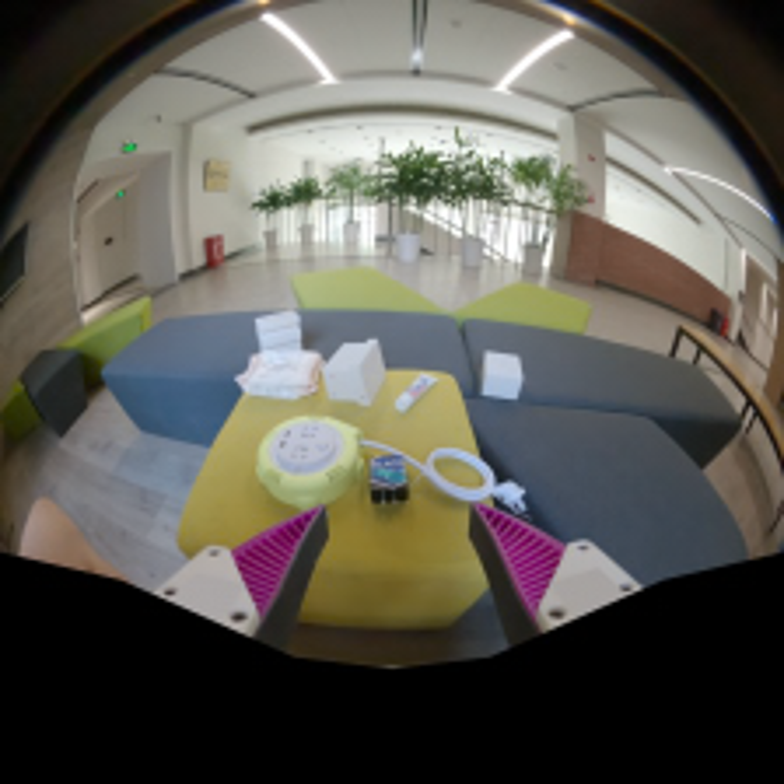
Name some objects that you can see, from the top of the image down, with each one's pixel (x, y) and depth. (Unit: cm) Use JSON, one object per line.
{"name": "green potted plant", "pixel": [411, 180], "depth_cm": 319.6}
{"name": "green potted plant", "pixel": [348, 183], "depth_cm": 497.7}
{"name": "green potted plant", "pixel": [477, 187], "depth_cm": 322.6}
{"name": "green potted plant", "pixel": [306, 190], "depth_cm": 494.5}
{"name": "green potted plant", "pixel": [547, 190], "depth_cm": 321.1}
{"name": "green potted plant", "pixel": [271, 201], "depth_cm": 499.4}
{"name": "red fire extinguisher box", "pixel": [215, 246], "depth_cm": 418.6}
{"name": "white box", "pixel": [502, 372], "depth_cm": 61.4}
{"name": "white box", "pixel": [355, 372], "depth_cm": 48.9}
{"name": "white tube", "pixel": [421, 383], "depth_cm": 55.5}
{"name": "dark gray sofa", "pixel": [610, 446], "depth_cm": 49.6}
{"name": "round yellow power strip", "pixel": [306, 463], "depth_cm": 35.4}
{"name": "wooden table", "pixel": [411, 565], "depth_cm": 29.9}

